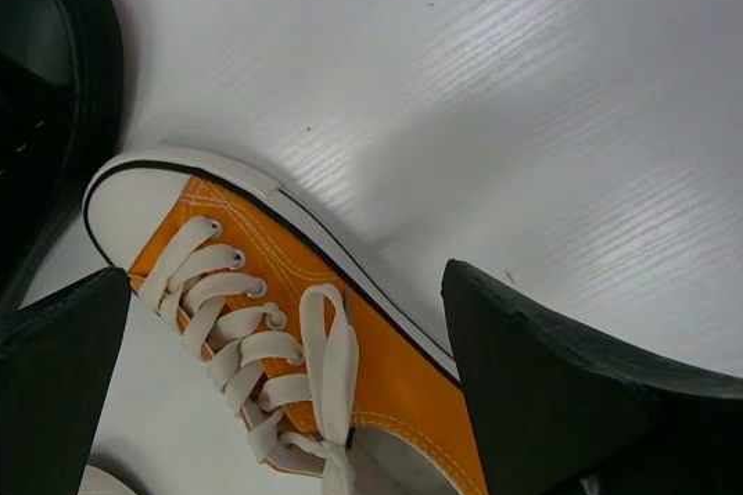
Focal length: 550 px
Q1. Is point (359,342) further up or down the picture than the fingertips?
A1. In the picture, point (359,342) appears further down.

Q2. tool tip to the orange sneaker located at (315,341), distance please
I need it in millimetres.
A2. I estimate 84 millimetres.

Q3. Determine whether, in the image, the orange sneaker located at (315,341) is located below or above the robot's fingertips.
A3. In the image, the orange sneaker located at (315,341) is below the robot's fingertips.

